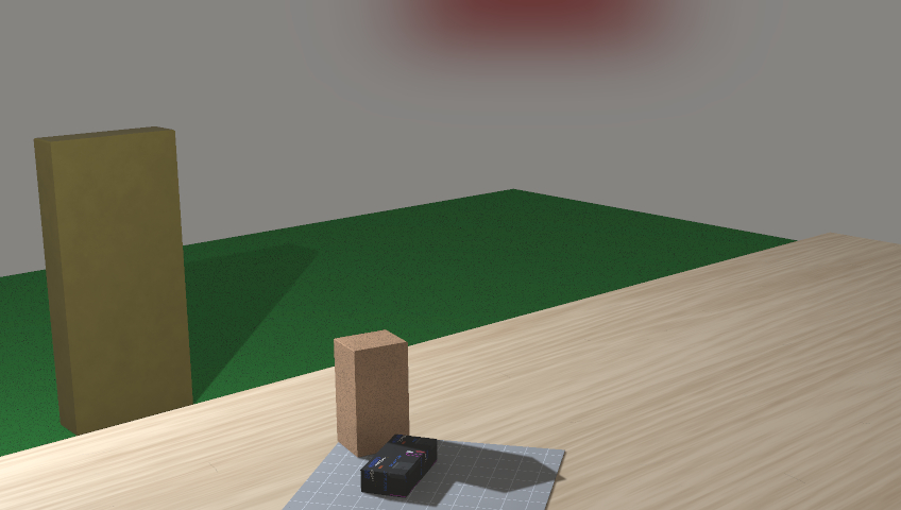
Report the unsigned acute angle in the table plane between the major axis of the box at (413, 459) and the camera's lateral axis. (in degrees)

72

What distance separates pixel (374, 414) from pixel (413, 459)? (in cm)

7.9

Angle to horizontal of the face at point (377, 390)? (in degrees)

90

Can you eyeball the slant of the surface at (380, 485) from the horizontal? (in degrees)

90

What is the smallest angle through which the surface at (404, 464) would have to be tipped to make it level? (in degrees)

1

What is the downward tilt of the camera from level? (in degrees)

13

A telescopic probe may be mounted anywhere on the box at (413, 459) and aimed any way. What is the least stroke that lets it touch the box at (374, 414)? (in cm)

1.3

